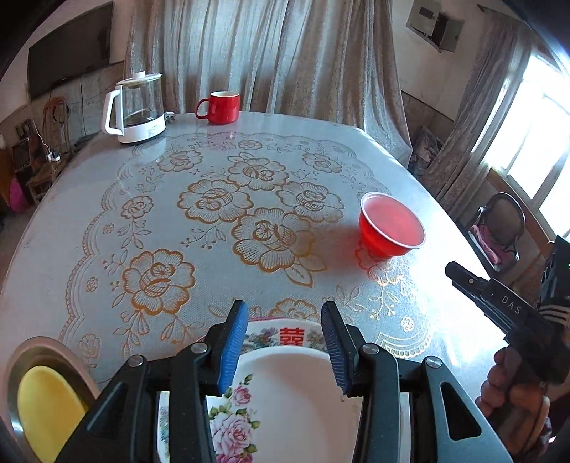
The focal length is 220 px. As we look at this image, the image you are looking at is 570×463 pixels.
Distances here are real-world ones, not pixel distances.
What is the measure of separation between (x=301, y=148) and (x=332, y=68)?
4.434 feet

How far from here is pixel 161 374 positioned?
62 millimetres

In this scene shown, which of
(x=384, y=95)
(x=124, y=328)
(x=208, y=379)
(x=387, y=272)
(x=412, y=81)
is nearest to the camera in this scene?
(x=208, y=379)

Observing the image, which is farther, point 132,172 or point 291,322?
point 132,172

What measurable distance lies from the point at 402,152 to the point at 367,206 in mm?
1872

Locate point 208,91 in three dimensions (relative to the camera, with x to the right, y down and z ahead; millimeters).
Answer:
(-562, -1187, 1263)

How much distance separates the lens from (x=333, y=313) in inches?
4.08

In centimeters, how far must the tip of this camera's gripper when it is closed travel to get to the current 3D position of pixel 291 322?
5.2

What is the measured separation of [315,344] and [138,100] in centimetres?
57.8

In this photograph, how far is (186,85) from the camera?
1.18 m

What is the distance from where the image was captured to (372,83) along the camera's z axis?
1.24 metres

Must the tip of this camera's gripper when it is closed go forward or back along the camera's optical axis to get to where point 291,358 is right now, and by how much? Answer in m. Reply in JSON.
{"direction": "forward", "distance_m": 0.030}

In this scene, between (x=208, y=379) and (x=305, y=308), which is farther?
(x=305, y=308)

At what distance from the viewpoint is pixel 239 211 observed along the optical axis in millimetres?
309

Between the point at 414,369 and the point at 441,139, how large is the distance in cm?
287.5

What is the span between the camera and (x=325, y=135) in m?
0.59

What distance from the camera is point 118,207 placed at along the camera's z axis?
0.880 ft

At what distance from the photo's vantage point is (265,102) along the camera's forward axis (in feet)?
4.75

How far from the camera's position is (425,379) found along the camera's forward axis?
2.16 inches

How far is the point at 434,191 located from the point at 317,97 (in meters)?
1.56

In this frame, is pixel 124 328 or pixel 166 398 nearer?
pixel 166 398

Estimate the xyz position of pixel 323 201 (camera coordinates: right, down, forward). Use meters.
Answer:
(0.068, -0.081, 0.362)

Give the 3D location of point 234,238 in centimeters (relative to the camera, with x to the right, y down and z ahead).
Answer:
(-6.2, -1.3, 27.5)

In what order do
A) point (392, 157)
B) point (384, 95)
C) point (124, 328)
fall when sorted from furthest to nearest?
point (384, 95) > point (392, 157) > point (124, 328)

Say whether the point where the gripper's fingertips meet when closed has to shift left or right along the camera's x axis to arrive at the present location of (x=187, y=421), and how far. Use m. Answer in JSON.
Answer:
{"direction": "left", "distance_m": 0.026}

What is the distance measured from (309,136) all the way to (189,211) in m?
0.42

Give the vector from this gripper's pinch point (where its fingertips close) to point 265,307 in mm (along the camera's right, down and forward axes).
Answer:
(-18, 26, 93)
